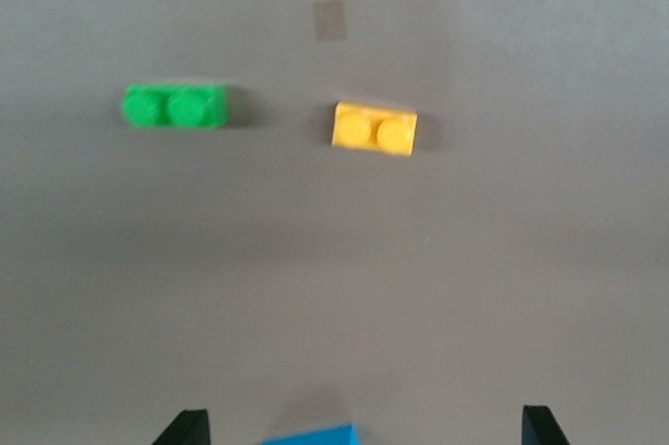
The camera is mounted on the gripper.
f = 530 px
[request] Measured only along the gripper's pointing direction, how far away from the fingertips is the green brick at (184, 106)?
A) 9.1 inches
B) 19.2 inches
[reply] A
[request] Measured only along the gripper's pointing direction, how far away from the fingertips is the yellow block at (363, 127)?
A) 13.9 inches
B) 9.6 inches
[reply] B
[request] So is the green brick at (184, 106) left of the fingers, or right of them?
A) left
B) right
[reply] A
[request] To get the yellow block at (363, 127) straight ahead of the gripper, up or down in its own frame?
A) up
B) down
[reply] A
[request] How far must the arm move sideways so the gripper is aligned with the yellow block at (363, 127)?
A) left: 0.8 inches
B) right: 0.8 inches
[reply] A
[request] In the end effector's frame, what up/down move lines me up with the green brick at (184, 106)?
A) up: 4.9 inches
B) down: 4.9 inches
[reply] A
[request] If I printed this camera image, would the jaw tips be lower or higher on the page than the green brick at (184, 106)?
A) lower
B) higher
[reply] A
